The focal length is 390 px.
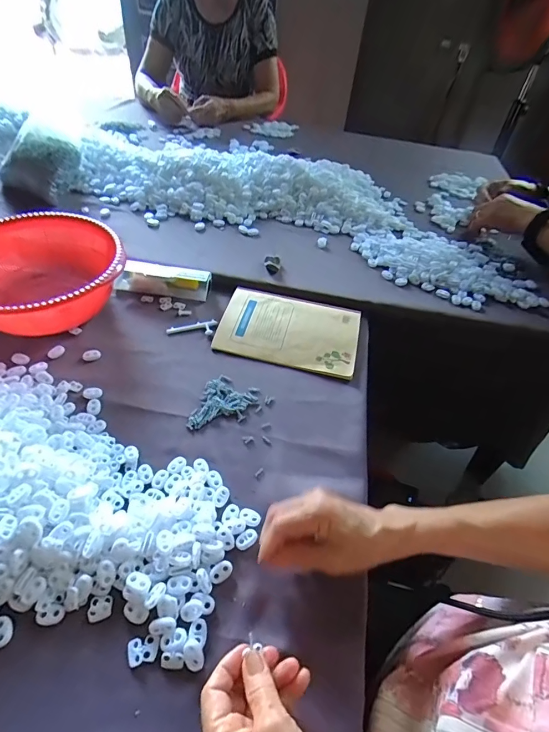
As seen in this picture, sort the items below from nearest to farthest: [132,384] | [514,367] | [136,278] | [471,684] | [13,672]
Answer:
[471,684] → [13,672] → [132,384] → [136,278] → [514,367]

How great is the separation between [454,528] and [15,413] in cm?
47.6

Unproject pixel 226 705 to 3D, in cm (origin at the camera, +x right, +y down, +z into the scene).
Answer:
(-3.4, 24.2, 27.9)

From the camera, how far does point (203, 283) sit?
65.9 cm

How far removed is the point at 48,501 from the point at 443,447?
3.150 ft

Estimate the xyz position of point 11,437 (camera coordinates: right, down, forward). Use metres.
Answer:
(-0.278, 0.075, 0.415)

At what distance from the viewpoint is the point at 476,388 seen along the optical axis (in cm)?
81.8

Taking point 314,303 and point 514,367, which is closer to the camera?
point 314,303

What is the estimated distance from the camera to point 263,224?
32.38 inches

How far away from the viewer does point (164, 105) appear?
120.9 centimetres

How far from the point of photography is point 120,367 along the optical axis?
0.544m

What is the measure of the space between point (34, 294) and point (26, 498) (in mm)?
415

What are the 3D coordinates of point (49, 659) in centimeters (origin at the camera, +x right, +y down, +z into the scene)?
(-18.5, 24.1, 32.2)

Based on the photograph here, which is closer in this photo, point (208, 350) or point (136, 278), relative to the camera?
point (208, 350)

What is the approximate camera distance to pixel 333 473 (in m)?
0.457

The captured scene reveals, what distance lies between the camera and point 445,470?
1.005m

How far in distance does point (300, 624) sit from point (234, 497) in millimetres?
133

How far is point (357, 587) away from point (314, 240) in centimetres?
62.5

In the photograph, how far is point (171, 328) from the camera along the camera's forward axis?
597 mm

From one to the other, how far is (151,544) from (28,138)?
815 millimetres

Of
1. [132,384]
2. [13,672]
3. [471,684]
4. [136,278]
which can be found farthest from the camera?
[136,278]

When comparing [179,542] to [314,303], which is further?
[314,303]

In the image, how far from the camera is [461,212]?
92.8cm
